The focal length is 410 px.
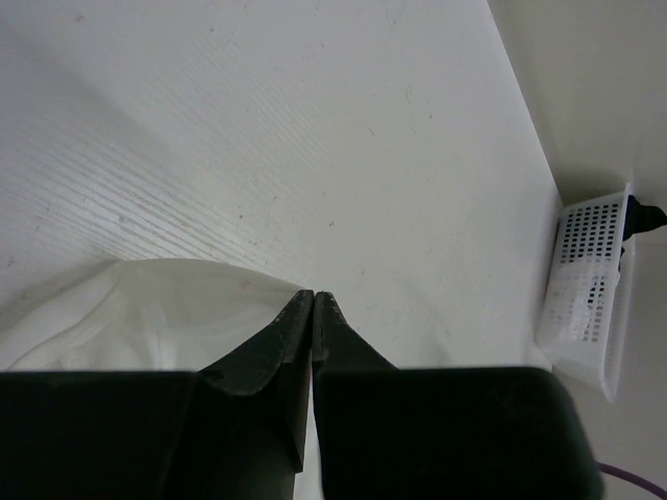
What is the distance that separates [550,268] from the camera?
730mm

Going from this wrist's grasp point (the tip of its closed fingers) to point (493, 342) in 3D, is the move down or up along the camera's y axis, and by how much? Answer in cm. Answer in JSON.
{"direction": "down", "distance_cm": 10.0}

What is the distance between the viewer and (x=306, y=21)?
0.263 meters

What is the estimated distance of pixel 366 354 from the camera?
0.087m

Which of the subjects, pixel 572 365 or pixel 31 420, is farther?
pixel 572 365

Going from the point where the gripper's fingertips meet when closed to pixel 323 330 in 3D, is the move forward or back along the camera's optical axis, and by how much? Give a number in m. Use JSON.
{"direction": "back", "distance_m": 0.047}

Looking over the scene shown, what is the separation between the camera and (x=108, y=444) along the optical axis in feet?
0.099

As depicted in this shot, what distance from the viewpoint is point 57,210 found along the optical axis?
0.557ft

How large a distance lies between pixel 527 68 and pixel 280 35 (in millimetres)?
452

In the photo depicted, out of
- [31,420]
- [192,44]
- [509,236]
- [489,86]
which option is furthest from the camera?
[509,236]

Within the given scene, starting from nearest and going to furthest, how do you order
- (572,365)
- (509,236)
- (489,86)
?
(489,86)
(509,236)
(572,365)

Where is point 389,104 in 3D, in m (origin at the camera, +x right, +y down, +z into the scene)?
(0.053, -0.126, 0.337)

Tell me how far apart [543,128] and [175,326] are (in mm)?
652

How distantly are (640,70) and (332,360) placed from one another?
0.640 meters

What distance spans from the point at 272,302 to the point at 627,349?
83.9cm

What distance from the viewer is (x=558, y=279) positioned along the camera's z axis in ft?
2.308

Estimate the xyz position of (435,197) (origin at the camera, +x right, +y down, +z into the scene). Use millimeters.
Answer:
(108, -58, 403)

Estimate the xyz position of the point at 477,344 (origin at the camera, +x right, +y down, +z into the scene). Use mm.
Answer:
(191, 111, 508)

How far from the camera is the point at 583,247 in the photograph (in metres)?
0.693

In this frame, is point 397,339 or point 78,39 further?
point 397,339

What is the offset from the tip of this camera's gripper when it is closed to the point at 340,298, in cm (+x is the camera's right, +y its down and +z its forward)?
(1.6, 1.5, 15.7)

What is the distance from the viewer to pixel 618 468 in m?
0.720

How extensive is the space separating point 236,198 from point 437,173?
0.240 m

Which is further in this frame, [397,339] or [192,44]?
[397,339]

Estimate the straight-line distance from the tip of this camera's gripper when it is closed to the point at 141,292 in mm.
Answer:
98

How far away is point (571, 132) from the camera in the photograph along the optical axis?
643 millimetres

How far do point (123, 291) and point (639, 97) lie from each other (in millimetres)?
672
